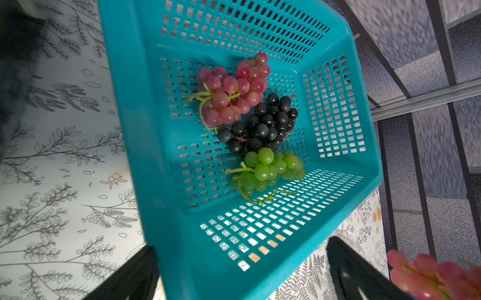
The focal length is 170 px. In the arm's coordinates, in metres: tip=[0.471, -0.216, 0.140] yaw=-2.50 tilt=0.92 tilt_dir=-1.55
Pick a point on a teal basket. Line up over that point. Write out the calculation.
Teal basket: pixel (231, 247)
Going straight down, the gripper lands at: (185, 222)
Gap right in the image ~ 0.021 m
Gap up in the image ~ -0.015 m
Image right, in the arm's axes = (cos(yaw), sin(yaw)) = (cos(-2.50), sin(-2.50)) = (-0.801, -0.598)
Image up, in the arm's axes = (-sin(yaw), cos(yaw)) = (0.598, -0.801)
Move = gap right * image right + gap up * image up = 0.021 * (-0.801, -0.598) + (-0.015) * (0.598, -0.801) = (-0.026, -0.001) m
Target = tip + move = (0.471, -0.216) + (-0.026, -0.001) = (0.445, -0.217) m
Distance to move = sqrt((-0.026)**2 + (-0.001)**2) = 0.026 m
Lined up to begin with (within 0.02 m)? 0.026 >= 0.02, so no
